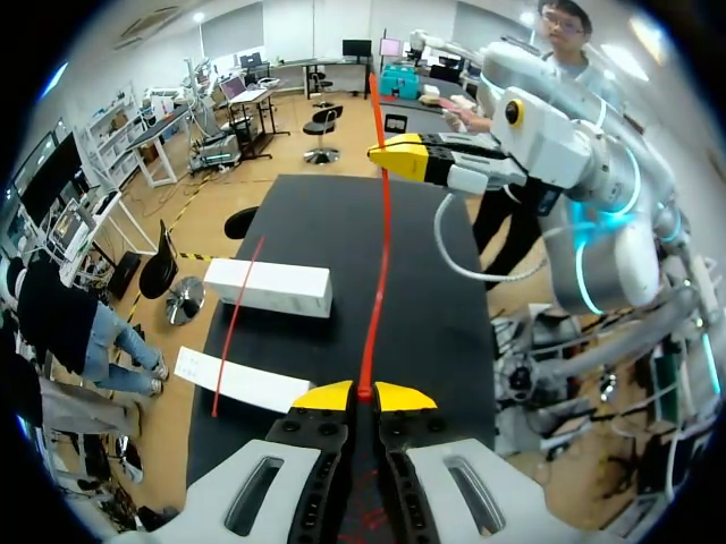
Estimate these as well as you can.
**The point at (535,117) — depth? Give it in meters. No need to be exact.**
I'd say 0.11 m.

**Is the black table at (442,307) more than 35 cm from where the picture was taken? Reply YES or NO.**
YES

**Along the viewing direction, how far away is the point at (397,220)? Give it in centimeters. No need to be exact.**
70 cm or so.

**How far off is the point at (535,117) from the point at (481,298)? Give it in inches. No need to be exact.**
Somewhere around 21 in.

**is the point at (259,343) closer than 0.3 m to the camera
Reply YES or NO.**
NO

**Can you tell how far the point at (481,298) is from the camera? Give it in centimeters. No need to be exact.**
About 59 cm.

